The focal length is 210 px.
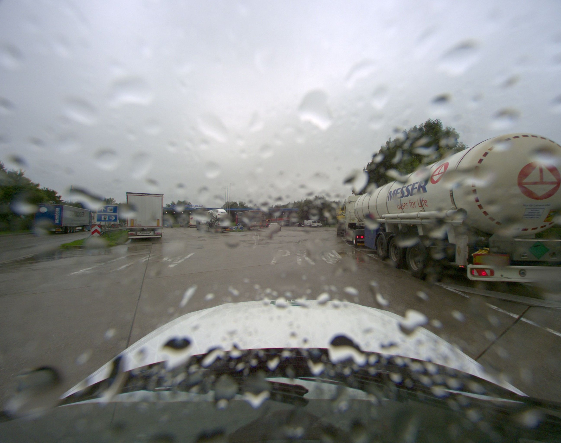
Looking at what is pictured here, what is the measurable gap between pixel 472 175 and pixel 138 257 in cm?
1159

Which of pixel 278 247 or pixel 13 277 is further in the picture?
pixel 278 247

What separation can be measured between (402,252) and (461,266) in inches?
112

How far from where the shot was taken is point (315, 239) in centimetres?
1765

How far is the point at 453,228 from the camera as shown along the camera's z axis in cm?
480

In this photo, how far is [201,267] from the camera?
696 centimetres

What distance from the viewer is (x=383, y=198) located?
8.42m

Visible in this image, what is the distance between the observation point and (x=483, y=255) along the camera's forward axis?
3757 mm

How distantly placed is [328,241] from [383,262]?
28.2 ft

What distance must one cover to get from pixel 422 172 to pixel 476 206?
217 centimetres

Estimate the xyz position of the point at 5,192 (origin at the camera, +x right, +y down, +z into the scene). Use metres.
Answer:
(-36.60, -3.62, 27.54)

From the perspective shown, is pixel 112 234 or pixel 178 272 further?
pixel 112 234

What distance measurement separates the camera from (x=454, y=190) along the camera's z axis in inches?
173

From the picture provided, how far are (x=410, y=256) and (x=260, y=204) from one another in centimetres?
3795

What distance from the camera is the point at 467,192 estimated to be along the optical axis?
13.9ft

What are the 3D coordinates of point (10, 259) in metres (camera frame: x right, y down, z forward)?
(-11.73, 1.65, 8.99)

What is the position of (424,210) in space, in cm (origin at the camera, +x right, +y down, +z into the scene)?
(378, -26, 568)

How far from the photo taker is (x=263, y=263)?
7.67 meters

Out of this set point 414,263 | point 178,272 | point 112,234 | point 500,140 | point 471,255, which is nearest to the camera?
point 471,255

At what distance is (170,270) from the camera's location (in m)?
6.62

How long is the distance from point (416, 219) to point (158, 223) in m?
18.9

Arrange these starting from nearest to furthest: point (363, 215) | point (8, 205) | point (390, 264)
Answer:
point (390, 264) → point (363, 215) → point (8, 205)

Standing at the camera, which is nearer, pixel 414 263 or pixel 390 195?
pixel 414 263
